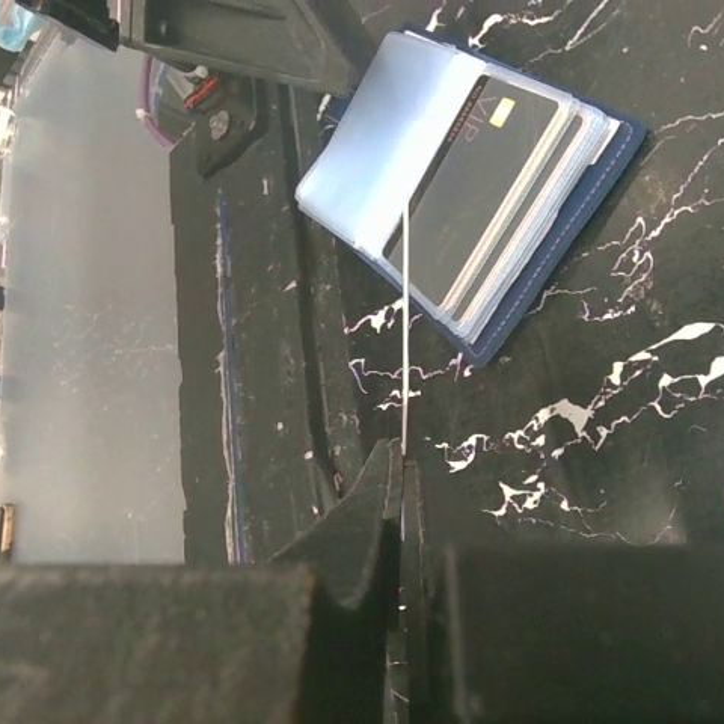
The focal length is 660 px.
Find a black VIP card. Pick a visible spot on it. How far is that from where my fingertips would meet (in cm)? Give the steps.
Where the fingertips would meet: pixel (406, 452), depth ≈ 14.9 cm
Black VIP card: pixel (504, 119), depth ≈ 24.8 cm
Forward = object depth - fingertip depth = 24.8 - 14.9 = 9.9 cm
Right of the fingertips ≈ 3.6 cm
Down from the fingertips ≈ -11.4 cm
Straight-line distance = √(forward² + right² + down²) = √(9.9² + 3.6² + (-11.4)²) = 15.5 cm
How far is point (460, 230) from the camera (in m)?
0.253
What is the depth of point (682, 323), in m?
0.207
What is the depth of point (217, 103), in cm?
43.9
